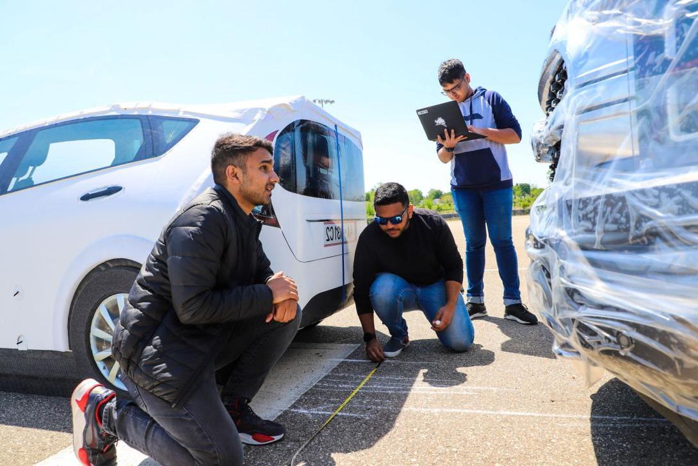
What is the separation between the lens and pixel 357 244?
351 cm

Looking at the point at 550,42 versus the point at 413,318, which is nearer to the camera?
the point at 550,42

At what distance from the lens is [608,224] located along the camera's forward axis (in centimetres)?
145

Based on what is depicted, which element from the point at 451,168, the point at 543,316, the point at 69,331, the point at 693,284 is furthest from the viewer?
the point at 451,168

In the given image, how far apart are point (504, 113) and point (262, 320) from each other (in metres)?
2.66

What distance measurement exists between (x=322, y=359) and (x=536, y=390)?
1.34m

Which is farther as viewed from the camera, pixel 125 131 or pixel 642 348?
pixel 125 131

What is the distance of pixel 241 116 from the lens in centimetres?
262

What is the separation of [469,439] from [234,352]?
3.39ft

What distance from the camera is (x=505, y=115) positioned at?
13.1 ft

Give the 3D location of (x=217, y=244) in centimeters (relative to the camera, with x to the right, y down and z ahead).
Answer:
(-48, 4, 191)

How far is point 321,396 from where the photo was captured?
8.72 ft

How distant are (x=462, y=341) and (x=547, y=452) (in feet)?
4.50

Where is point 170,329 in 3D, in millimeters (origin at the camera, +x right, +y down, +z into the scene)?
(-638, 344, 1875)

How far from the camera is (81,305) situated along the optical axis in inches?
102

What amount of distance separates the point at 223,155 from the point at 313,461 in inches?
48.8

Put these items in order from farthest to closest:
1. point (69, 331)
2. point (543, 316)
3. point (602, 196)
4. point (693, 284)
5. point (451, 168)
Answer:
point (451, 168), point (69, 331), point (543, 316), point (602, 196), point (693, 284)

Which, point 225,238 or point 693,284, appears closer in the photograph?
point 693,284

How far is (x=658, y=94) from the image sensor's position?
1369 mm

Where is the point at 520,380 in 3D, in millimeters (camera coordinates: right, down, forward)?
(890, 765, 2723)

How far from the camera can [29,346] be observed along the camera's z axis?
275 centimetres

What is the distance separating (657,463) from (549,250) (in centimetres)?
81

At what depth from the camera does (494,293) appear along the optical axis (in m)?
5.31
